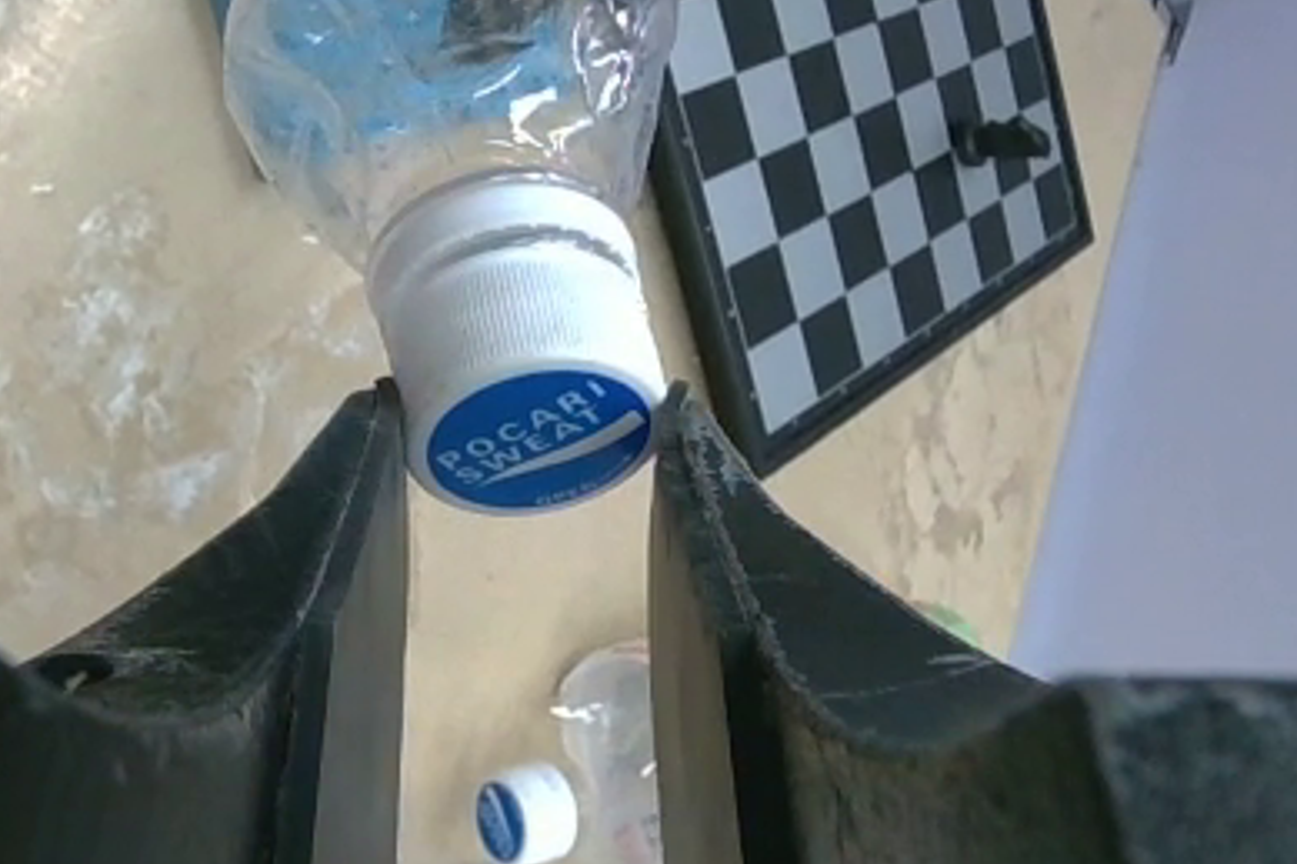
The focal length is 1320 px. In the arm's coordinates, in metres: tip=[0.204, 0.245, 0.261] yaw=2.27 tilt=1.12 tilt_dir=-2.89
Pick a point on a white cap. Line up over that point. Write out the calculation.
White cap: pixel (505, 285)
Where the gripper would land: (530, 428)
Gap right in the picture ~ -0.008 m
Gap up in the picture ~ 0.016 m
Picture right, in the arm's axes = (cos(yaw), sin(yaw)) = (cos(2.27), sin(2.27)) = (-0.644, 0.765)
Picture up, in the arm's axes = (-sin(yaw), cos(yaw)) = (-0.765, -0.644)
Move = gap right * picture right + gap up * picture up = -0.008 * (-0.644, 0.765) + 0.016 * (-0.765, -0.644) = (-0.007, -0.016) m
New position = tip + move = (0.204, 0.245) + (-0.007, -0.016) = (0.197, 0.229) m
Distance to move = sqrt((-0.007)**2 + (-0.016)**2) = 0.017 m
Lined up to begin with (within 0.02 m)? 0.017 < 0.02, so yes
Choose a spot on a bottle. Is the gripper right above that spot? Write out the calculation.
Bottle: pixel (455, 1)
Where the gripper would land: (530, 428)
Gap right in the picture ~ -0.001 m
Gap up in the picture ~ 0.052 m
Picture right, in the arm's axes = (cos(yaw), sin(yaw)) = (cos(2.27), sin(2.27)) = (-0.644, 0.765)
Picture up, in the arm's axes = (-sin(yaw), cos(yaw)) = (-0.765, -0.644)
Move = gap right * picture right + gap up * picture up = -0.001 * (-0.644, 0.765) + 0.052 * (-0.765, -0.644) = (-0.039, -0.034) m
New position = tip + move = (0.204, 0.245) + (-0.039, -0.034) = (0.165, 0.211) m
Distance to move = sqrt((-0.039)**2 + (-0.034)**2) = 0.052 m
Lined up (within 0.02 m)? 0.052 >= 0.02, so no
